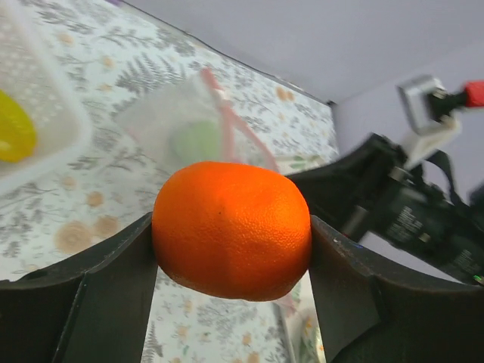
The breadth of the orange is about 6.4 cm.
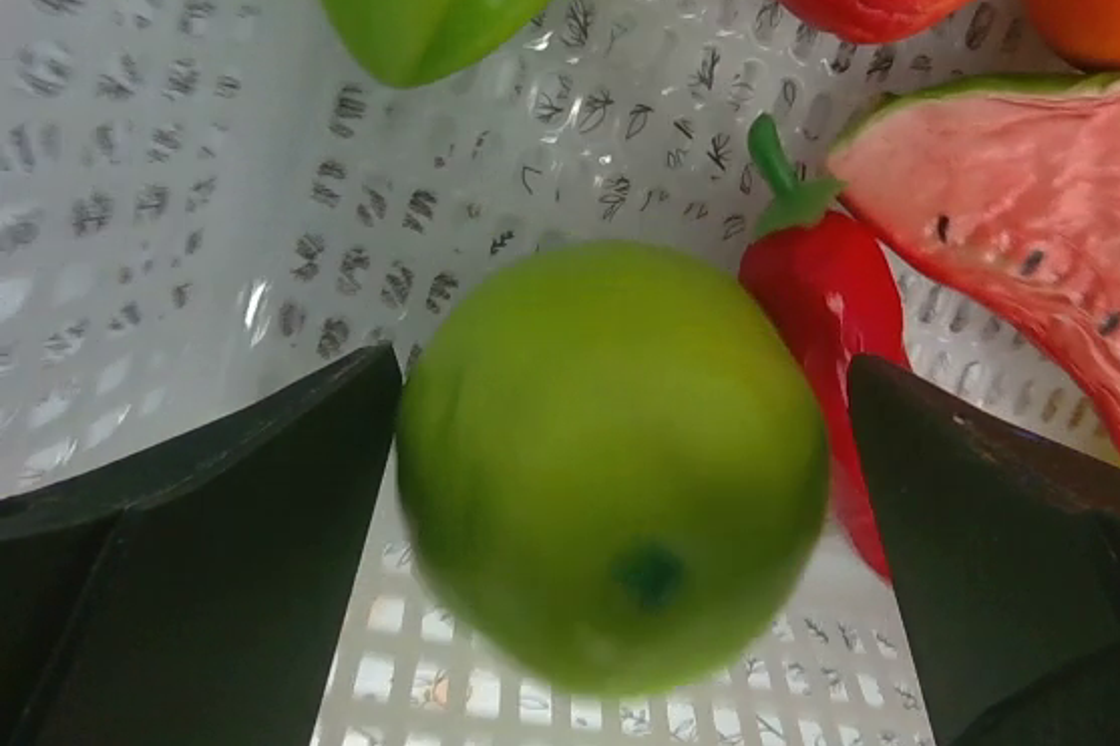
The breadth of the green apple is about 7.0 cm.
